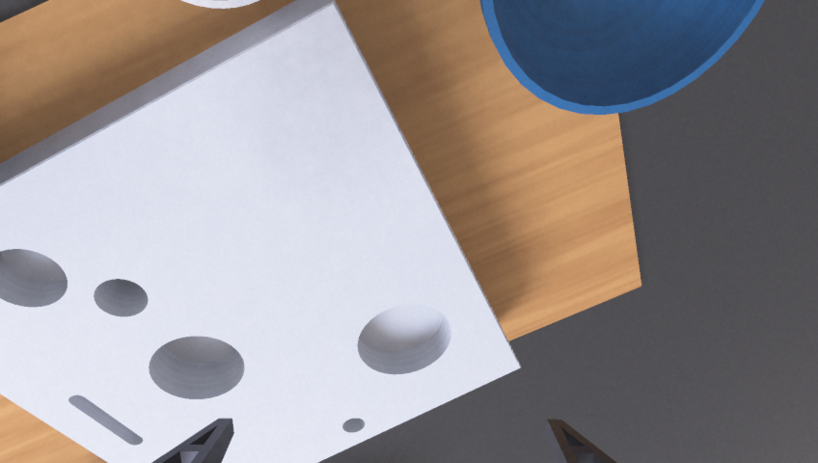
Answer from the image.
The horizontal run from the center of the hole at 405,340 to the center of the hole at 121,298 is 11 cm.
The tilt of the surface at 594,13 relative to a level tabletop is 1°.
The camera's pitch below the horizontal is 55°.
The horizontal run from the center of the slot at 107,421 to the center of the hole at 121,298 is 7 cm.
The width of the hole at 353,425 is 1 cm.
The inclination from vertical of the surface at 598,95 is 14°.
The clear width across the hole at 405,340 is 4 cm.
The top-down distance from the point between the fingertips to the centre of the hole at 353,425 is 9 cm.
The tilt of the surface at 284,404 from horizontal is 0°.
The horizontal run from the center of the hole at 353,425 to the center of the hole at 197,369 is 8 cm.
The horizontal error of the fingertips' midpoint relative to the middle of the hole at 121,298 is 8 cm.
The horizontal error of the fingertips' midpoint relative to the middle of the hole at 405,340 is 4 cm.
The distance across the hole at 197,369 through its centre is 4 cm.
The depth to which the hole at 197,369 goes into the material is 2 cm.
